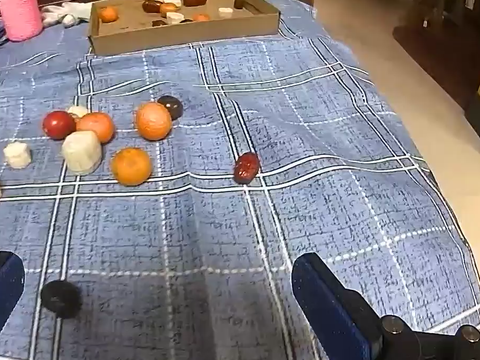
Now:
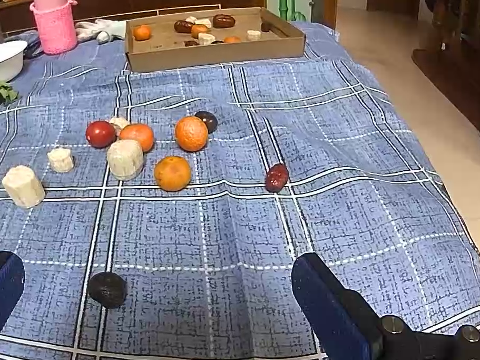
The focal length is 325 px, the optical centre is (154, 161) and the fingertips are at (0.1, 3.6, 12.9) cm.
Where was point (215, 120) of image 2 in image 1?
[181, 106]
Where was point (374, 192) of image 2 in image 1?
[355, 183]
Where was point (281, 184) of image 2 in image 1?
[251, 175]
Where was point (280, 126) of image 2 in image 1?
[251, 110]
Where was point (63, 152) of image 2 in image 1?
[19, 147]
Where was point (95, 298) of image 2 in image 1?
[49, 307]
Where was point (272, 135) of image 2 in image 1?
[242, 120]
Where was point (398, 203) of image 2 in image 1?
[381, 195]
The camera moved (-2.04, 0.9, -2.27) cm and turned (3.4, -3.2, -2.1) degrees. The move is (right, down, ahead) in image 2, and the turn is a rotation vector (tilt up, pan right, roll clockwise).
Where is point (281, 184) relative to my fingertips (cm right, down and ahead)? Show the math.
In image 1: (251, 175)
Lens distortion: too large to triangulate
Depth ≈ 26.3 cm
Right of the camera ≈ 10.9 cm
Down from the camera ≈ 2.0 cm
From the fingertips = (right, down, depth) − fingertips = (10.9, 2.0, 26.3) − (0.1, 3.6, 12.9) = (10.8, -1.6, 13.4) cm
If I closed now, would that point be between the fingertips? no
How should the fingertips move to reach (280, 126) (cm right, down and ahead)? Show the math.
In image 1: (251, 110)
Lens distortion: small
With the camera's turn undone = (251, 110) rotated by (-3.4, 3.2, 2.1) degrees = (272, 133)
Shift in x = 272 − 280 = -8 px, too small to triangulate
Depth ≈ 31.7 cm
Right of the camera ≈ 13.0 cm
Down from the camera ≈ -3.6 cm
From the fingertips = (right, down, depth) − fingertips = (13.0, -3.6, 31.7) − (0.1, 3.6, 12.9) = (12.9, -7.2, 18.8) cm
If I closed now, would that point be between the fingertips? no
